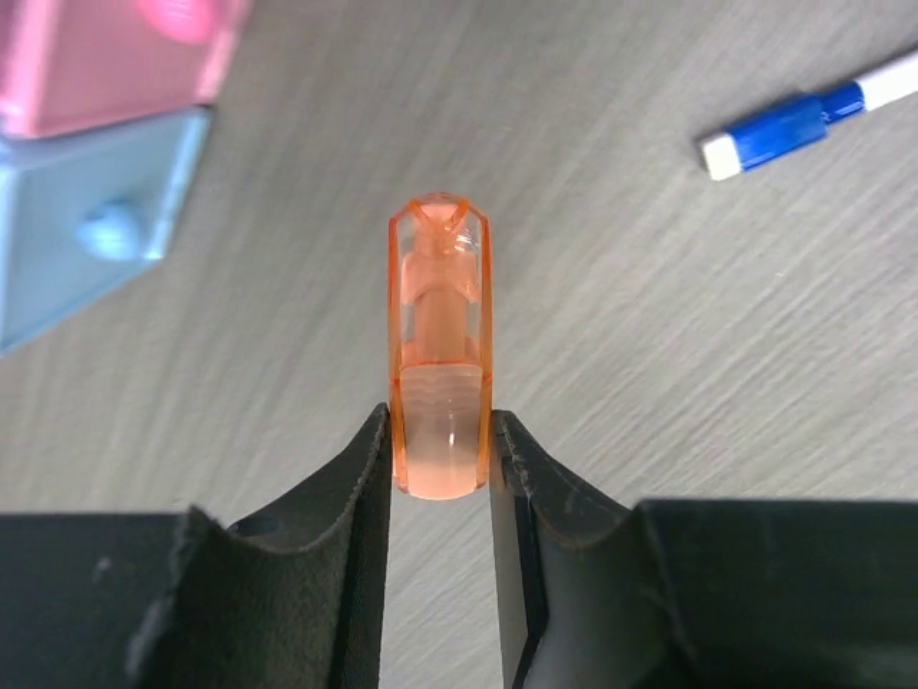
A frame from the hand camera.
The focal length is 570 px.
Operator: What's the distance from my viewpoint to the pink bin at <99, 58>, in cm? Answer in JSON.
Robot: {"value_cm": 13.9}
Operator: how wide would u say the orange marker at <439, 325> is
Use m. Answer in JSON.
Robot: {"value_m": 0.026}
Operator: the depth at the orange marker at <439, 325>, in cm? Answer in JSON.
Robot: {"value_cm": 13.8}
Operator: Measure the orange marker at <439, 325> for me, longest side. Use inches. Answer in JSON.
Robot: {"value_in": 3.1}
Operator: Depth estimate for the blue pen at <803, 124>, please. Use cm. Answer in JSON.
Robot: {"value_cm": 15.3}
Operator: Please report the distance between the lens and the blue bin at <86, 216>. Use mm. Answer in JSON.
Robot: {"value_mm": 171}
